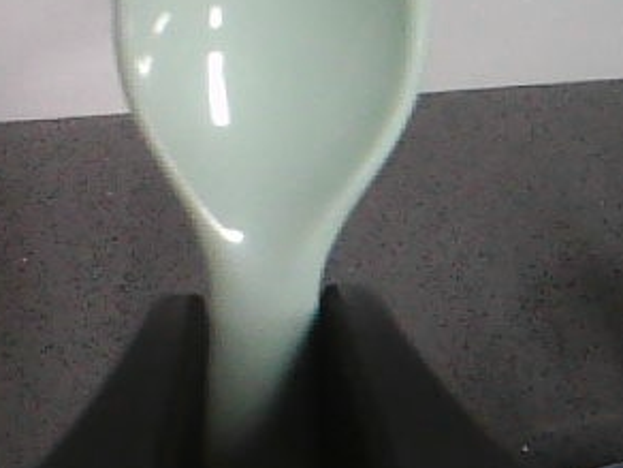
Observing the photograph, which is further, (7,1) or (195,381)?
(7,1)

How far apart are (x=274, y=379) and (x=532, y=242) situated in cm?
58.2

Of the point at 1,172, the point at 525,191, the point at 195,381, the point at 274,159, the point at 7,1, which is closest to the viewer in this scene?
the point at 195,381

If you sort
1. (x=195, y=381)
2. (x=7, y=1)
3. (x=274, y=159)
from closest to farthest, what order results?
(x=195, y=381)
(x=274, y=159)
(x=7, y=1)

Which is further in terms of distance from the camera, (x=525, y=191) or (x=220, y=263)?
(x=525, y=191)

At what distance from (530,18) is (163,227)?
0.29m

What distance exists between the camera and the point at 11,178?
24.51 inches

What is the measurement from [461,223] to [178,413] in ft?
1.95

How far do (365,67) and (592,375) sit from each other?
1.743ft

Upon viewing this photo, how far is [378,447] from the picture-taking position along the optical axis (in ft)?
0.28

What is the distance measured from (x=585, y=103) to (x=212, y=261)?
27.44 inches

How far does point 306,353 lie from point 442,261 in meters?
0.54

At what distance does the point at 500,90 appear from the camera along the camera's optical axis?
76.4 cm

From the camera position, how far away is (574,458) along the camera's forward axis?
58.8 centimetres

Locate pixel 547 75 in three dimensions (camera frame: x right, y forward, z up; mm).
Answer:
(173, 774, 116)

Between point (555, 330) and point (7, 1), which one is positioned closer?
point (7, 1)

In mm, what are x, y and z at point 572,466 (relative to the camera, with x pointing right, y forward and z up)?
(137, 584, -121)

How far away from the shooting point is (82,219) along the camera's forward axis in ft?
2.02

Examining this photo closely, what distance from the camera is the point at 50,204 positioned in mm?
617

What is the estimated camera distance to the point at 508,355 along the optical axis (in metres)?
0.62

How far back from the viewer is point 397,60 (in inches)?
4.92

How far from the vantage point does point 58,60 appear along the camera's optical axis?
62.4 centimetres

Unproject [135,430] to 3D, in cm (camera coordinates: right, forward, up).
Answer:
(-1.4, 8.7, -1.6)
